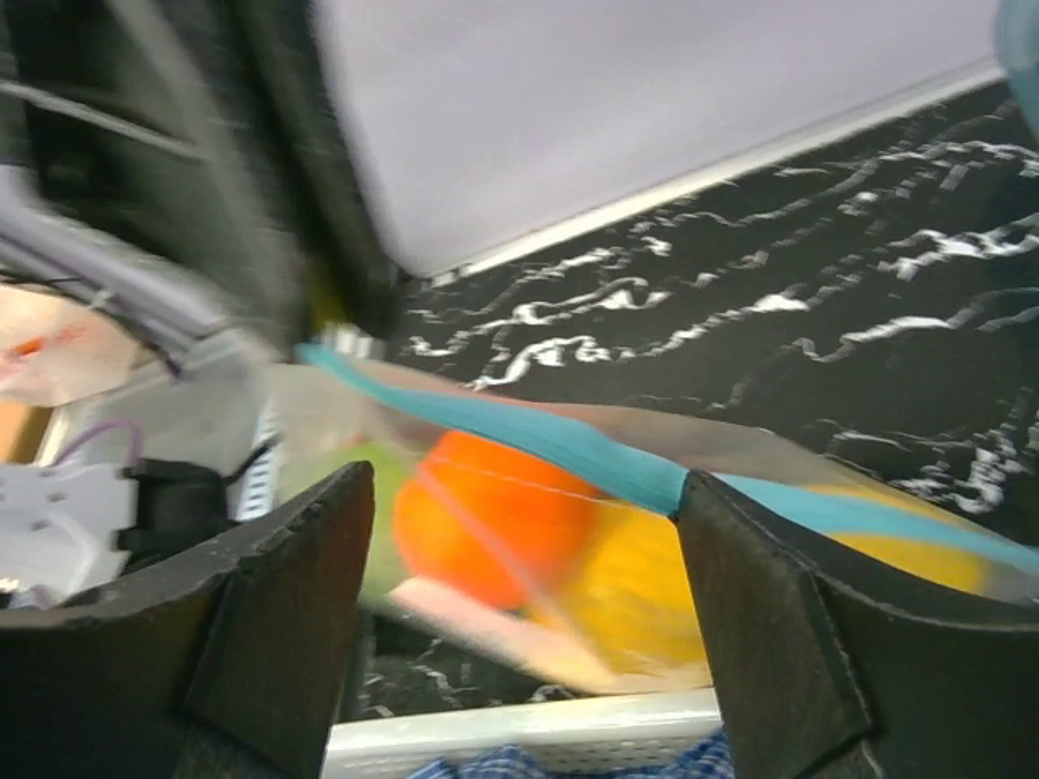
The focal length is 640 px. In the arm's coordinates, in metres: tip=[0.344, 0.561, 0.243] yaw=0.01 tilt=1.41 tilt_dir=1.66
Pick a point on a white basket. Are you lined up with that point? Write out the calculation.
White basket: pixel (625, 731)
Where the gripper would land if it went straight down: (518, 479)
Offset right in the picture ~ -0.023 m, after correcting for the viewing angle (in raw pixels, the point is right of the landing spot)
Offset up in the picture ~ -0.049 m
Picture right, in the arm's axes = (cos(yaw), sin(yaw)) = (cos(0.01), sin(0.01)) = (1.000, 0.010)
Picture up, in the arm's axes = (-sin(yaw), cos(yaw)) = (-0.010, 1.000)
Move = offset right * picture right + offset up * picture up = -0.023 * (1.000, 0.010) + (-0.049) * (-0.010, 1.000) = (-0.023, -0.049) m
New position = tip + move = (0.344, 0.561) + (-0.023, -0.049) = (0.321, 0.512) m
Distance to move = sqrt((-0.023)**2 + (-0.049)**2) = 0.054 m
Lined up (within 0.02 m)? 0.054 >= 0.02, so no
